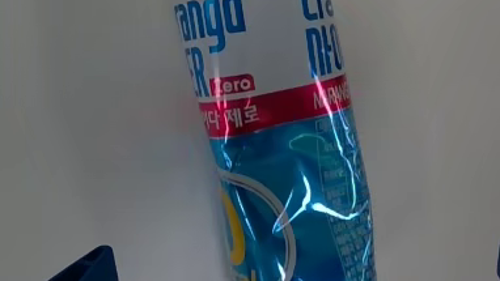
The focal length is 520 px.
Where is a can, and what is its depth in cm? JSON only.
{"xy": [274, 160], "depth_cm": 15.9}
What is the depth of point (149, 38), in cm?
18.9
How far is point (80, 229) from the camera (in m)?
0.188
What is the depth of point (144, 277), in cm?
19.7
